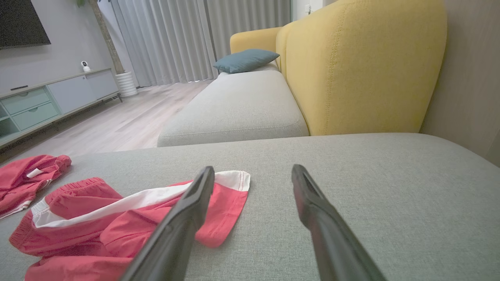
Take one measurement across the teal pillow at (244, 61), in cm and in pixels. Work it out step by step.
Real size: about 53.7 cm
Edges: (217, 69), (275, 52)
Size in pixels = sqrt((275 - 217)^2 + (69 - 52)^2) = 60 px
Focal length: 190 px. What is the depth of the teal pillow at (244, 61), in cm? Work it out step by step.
Depth = focal length * real size / size in pixels = 190 * 53.7 / 60 = 170.1 cm
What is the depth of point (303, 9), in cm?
219.8
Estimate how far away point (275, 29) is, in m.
2.521
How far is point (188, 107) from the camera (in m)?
0.872
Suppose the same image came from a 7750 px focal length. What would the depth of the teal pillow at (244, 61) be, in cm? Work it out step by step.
Depth = focal length * real size / size in pixels = 7750 * 53.7 / 60 = 6936.2 cm
